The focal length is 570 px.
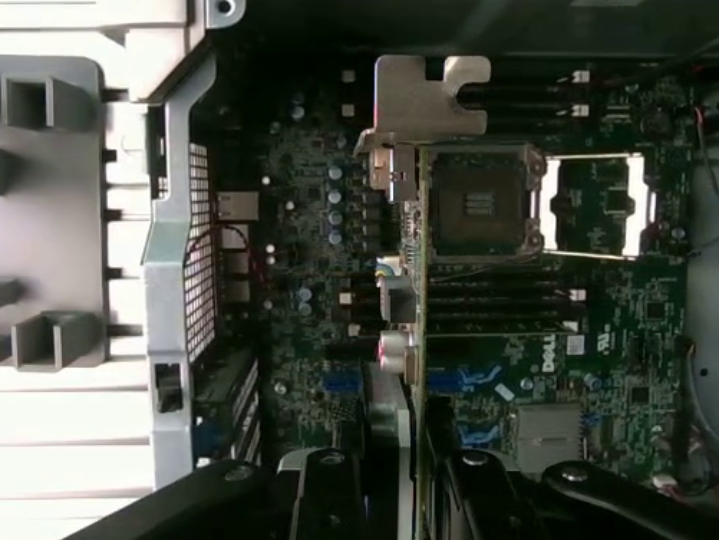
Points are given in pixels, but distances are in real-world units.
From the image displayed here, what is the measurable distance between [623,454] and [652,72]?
0.835 feet

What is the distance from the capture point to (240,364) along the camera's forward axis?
1.059ft

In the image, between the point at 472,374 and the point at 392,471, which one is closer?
the point at 392,471

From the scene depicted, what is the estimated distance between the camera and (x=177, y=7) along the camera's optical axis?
20.2 cm

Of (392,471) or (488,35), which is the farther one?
(488,35)

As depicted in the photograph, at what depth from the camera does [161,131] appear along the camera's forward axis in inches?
8.94

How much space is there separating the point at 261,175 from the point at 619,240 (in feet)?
0.776

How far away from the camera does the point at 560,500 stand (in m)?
0.100

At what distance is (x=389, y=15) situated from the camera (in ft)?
0.830

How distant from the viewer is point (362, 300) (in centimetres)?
35.9

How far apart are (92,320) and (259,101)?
186 mm

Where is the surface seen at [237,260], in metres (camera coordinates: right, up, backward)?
(-0.075, 0.006, -0.350)

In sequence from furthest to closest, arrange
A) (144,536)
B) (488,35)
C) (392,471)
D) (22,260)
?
(22,260), (488,35), (392,471), (144,536)

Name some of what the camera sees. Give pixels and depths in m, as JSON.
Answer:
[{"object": "gpu", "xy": [432, 98], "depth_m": 0.130}, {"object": "CPU socket", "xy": [477, 198], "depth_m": 0.361}]

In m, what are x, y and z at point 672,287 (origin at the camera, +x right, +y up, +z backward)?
(0.209, -0.012, -0.376)

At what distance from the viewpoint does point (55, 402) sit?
39.6 cm

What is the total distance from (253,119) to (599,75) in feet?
0.712

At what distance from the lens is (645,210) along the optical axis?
31.6cm
